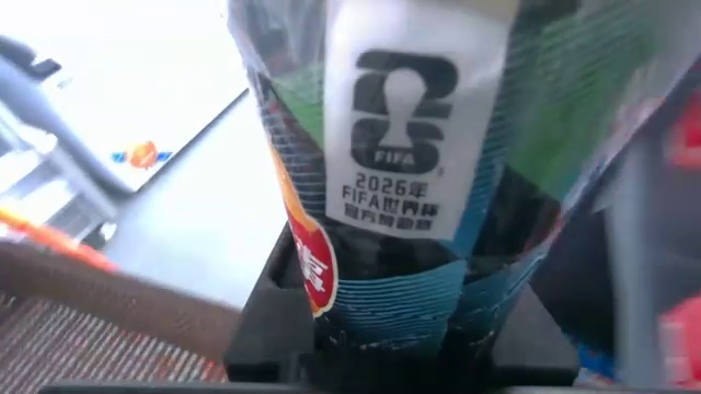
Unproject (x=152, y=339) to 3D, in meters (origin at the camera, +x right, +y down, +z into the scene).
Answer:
(-0.210, 0.149, 0.375)

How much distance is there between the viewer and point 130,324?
15.05 inches

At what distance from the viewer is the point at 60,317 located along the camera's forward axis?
41.6cm

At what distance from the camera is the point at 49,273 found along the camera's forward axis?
39.8 centimetres

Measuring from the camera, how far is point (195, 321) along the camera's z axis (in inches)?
13.62

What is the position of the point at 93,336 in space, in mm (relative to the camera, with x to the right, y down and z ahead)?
(-292, 156, 401)

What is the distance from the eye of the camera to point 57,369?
382 millimetres

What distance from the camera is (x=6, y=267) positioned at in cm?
40.6

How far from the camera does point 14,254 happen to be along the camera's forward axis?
0.402 metres

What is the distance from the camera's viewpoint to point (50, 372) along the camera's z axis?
1.245 ft

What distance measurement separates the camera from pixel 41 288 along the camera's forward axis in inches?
16.22
